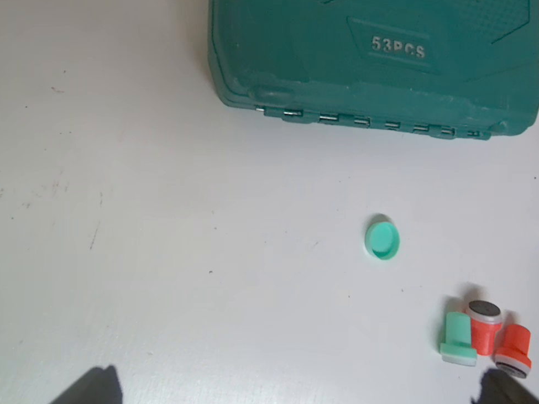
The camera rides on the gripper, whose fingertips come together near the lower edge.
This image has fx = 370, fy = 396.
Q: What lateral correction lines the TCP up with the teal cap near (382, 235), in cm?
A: Roughly 6.4 cm right.
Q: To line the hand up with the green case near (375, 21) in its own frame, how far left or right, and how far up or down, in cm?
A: Shift 4.7 cm right and 6.6 cm up.
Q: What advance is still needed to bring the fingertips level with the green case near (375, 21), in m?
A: Around 0.180 m forward.
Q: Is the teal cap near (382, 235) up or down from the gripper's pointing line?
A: It's down in the gripper's frame.
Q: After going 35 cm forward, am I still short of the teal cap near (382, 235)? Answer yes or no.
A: no
